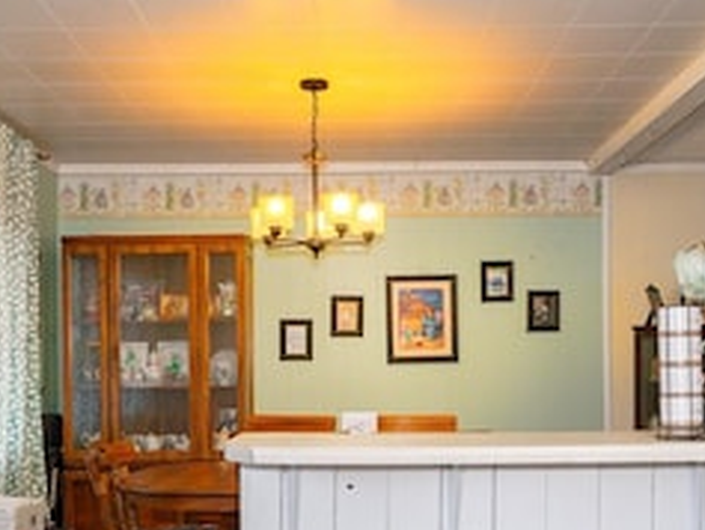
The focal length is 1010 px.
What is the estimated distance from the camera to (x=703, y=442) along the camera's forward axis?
2.41 m

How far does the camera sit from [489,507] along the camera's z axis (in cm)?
241

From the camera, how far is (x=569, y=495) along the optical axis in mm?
2431

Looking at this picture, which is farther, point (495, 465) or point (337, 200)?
point (337, 200)

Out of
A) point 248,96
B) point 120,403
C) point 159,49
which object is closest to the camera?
point 159,49

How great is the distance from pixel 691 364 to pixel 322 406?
3664mm

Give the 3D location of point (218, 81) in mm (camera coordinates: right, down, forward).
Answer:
(-574, -764, 4338)

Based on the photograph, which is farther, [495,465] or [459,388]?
[459,388]

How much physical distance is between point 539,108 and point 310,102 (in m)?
1.10

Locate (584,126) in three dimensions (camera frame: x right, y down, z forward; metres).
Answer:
(1.17, -0.69, 5.31)

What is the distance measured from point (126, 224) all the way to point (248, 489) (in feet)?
12.8

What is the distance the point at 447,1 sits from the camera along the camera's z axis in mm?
3454

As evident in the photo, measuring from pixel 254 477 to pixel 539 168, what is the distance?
418 centimetres

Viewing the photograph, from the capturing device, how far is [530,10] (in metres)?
3.56

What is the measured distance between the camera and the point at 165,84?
4370mm

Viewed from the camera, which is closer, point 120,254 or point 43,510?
point 43,510

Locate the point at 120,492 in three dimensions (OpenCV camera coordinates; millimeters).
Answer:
(-912, 895, 3870)

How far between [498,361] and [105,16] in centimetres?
341

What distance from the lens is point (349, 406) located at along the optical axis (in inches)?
237

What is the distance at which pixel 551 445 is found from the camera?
2.40 m

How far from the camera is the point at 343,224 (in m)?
4.52

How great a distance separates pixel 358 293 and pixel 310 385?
0.62 m

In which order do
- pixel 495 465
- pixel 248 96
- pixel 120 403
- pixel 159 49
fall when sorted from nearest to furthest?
pixel 495 465 → pixel 159 49 → pixel 248 96 → pixel 120 403
